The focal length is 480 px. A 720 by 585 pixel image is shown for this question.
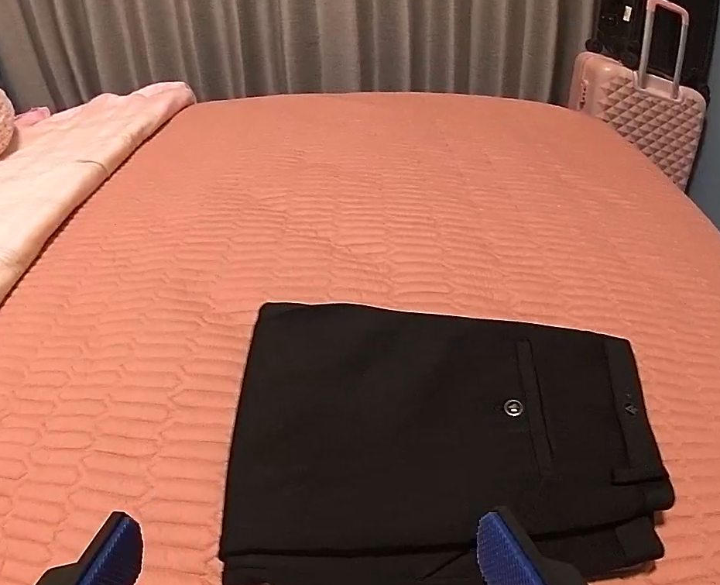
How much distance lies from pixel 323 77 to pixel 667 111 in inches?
46.61

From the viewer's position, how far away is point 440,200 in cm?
70.2

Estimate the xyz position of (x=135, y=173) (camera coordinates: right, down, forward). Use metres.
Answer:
(-0.422, -0.249, 0.843)

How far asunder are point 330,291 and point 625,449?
0.335 m

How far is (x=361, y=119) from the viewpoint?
103.2cm

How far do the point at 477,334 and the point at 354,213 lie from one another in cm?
28.3

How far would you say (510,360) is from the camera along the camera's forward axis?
1.399ft

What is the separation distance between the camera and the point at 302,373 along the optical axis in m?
0.405

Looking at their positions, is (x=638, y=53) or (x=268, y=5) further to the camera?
(x=268, y=5)

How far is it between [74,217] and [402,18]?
4.340 ft

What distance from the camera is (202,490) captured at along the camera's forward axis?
0.326 meters

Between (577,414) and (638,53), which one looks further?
(638,53)

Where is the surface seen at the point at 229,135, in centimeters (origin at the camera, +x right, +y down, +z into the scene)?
(-26.8, -34.6, 97.3)

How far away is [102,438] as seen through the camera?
36.1 centimetres

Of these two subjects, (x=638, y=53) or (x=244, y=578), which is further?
(x=638, y=53)

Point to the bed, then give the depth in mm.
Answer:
[386,218], 653 mm

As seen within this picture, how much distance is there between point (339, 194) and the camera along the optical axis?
2.340ft

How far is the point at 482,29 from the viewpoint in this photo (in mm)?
1531

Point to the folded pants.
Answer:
[432,442]
